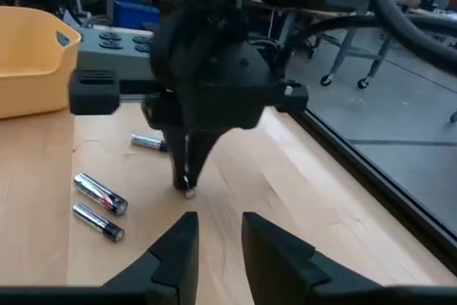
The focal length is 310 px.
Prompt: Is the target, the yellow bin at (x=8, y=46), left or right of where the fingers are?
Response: left

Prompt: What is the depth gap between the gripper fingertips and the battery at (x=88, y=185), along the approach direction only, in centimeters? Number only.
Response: 13.0

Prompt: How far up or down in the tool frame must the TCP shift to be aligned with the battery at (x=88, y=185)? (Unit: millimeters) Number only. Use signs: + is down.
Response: 41

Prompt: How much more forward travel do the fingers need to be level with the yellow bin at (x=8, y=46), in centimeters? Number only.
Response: 31.5

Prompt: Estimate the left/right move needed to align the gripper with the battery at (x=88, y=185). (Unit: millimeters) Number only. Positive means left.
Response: 93

